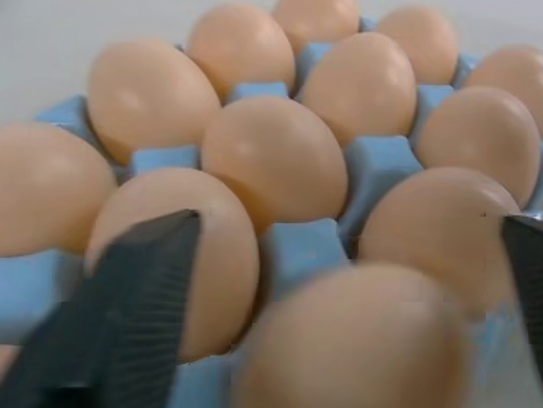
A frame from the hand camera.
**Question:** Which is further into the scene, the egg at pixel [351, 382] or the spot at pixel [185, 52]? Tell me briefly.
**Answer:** Probably the spot at pixel [185, 52].

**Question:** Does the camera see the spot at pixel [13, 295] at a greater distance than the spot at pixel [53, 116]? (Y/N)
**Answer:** N

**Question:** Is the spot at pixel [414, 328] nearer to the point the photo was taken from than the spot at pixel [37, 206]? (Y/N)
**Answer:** Y

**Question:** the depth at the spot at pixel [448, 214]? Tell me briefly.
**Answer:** 4.8 in, roughly.

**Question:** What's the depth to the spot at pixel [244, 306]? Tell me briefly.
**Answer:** Approximately 4.6 in.

